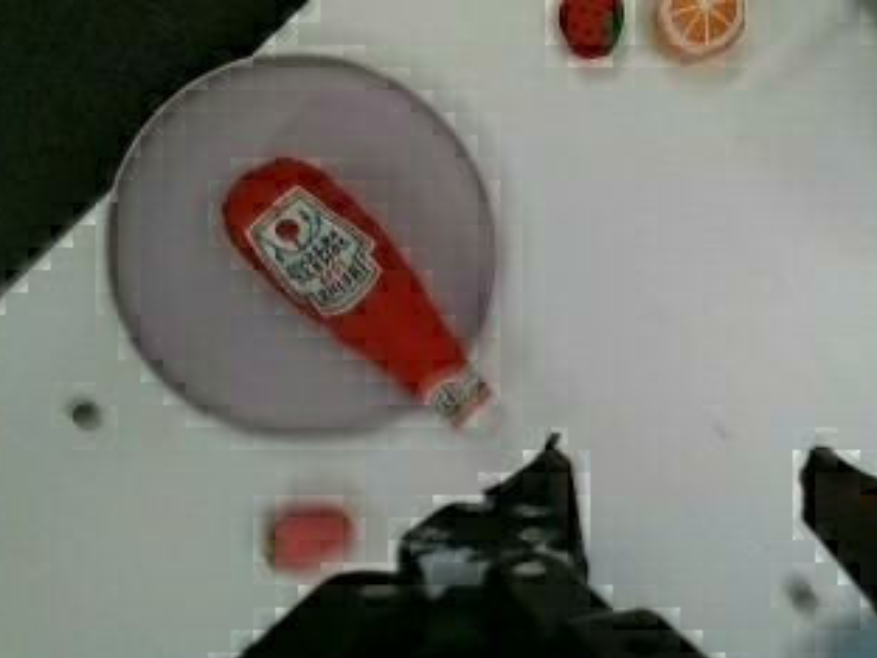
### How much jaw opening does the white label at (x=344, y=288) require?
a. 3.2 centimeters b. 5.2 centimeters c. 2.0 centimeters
b

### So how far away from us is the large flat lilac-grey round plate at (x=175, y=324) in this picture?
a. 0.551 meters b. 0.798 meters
a

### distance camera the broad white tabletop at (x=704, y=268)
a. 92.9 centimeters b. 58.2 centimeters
b

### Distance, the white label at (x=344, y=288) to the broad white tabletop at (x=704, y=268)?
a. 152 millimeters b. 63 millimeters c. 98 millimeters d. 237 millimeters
d

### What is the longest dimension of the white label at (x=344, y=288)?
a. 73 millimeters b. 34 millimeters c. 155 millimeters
a

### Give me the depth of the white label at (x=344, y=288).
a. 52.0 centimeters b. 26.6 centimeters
a

